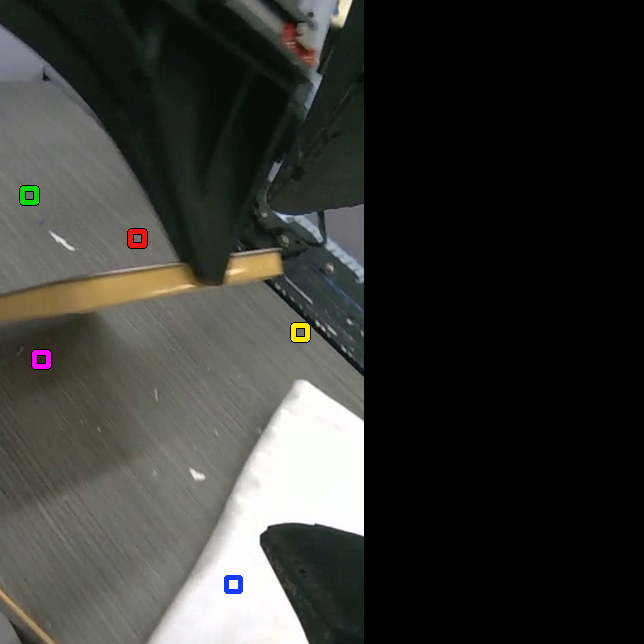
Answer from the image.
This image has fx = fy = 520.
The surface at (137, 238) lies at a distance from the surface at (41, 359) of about 18 cm.
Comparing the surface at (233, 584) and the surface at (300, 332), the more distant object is the surface at (300, 332).
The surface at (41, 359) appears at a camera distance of 35 cm.
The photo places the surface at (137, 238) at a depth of 48 cm.
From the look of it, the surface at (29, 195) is 48 cm from the camera.
